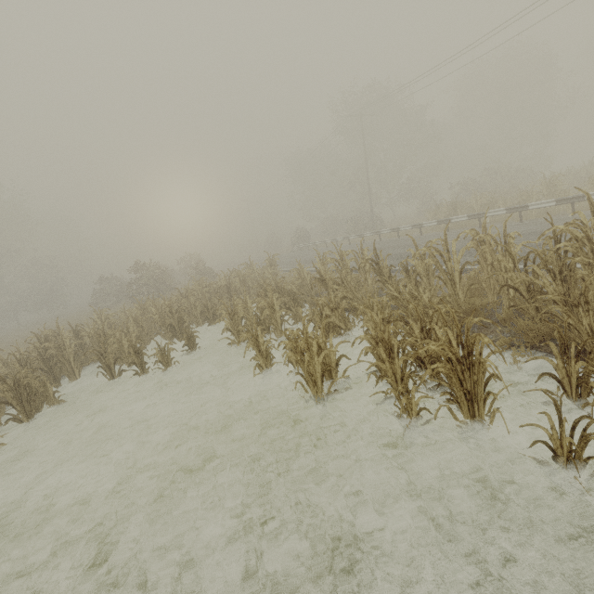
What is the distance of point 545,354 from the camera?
4.71 m

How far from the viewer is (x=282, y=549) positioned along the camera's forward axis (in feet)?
11.4

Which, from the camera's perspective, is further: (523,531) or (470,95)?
(470,95)

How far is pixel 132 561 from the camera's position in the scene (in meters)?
3.85

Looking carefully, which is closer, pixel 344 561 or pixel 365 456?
pixel 344 561

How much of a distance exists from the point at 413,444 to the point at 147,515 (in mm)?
4147

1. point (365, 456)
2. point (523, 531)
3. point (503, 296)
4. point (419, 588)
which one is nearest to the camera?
point (419, 588)

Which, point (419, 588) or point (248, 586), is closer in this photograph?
point (419, 588)

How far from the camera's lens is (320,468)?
447 centimetres

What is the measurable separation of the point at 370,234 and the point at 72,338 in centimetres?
2032

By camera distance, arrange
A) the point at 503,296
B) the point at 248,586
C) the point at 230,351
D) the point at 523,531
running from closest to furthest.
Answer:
the point at 523,531 < the point at 248,586 < the point at 503,296 < the point at 230,351

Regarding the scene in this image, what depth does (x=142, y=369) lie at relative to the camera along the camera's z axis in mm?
9070

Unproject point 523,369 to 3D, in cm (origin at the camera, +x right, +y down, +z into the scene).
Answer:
(370, 119, 484)

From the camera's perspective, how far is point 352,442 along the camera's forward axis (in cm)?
480

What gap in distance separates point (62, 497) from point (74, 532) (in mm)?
1189

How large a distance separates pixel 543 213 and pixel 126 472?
20.2 m

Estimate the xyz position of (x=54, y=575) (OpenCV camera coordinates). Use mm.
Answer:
(-3229, 3710, 3951)

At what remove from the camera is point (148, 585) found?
3496 mm

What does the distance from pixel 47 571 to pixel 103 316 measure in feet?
32.8
